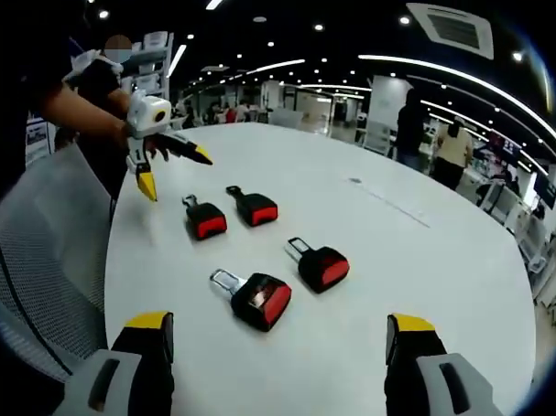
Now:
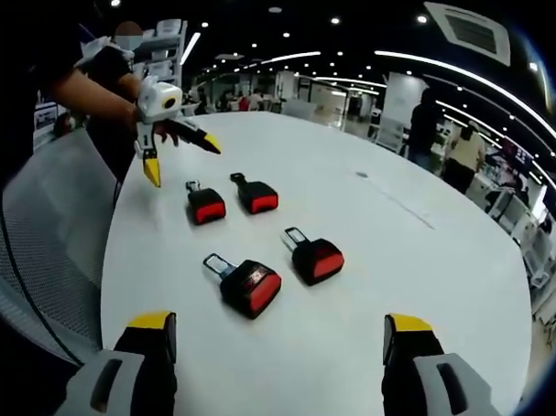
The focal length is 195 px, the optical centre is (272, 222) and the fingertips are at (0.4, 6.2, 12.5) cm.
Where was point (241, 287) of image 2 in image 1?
[253, 301]
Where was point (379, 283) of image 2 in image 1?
[382, 286]
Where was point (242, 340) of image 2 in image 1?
[254, 353]
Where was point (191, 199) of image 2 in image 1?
[190, 214]
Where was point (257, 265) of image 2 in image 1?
[267, 277]
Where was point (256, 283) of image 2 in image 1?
[267, 296]
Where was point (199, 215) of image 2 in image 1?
[200, 230]
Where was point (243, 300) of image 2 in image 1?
[256, 313]
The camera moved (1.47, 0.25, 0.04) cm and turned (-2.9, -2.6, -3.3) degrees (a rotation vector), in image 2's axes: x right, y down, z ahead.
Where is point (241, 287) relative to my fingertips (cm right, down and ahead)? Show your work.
In image 1: (253, 301)
Lens distortion: small
With the camera's turn undone = (253, 301) rotated by (2.9, 2.6, 3.3) degrees = (258, 289)
Disparity in x = 258 − 241 = 17 px
Pixels from centre = 258 − 272 = -14 px
Depth = (focal length × move right − pixels from centre × move ahead) / disparity = (195 × 1.47 − (-14) × 0.04) / 17 = (286.65 − (-0.56)) / 17 = 287.21 / 17 = 16.9 cm
Right of the camera ≈ -2.9 cm
Down from the camera ≈ 6.0 cm
From the fingertips = (right, down, depth) − fingertips = (-2.9, 6.0, 16.9) − (0.4, 6.2, 12.5) = (-3.3, -0.2, 4.4) cm
Between the fingers? no
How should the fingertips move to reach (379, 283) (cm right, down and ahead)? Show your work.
In image 1: (382, 286)
Lens distortion: too large to triangulate
Depth ≈ 21.4 cm
Right of the camera ≈ 13.8 cm
Down from the camera ≈ 8.0 cm
From the fingertips = (right, down, depth) − fingertips = (13.8, 8.0, 21.4) − (0.4, 6.2, 12.5) = (13.4, 1.8, 8.9) cm
Between the fingers? no
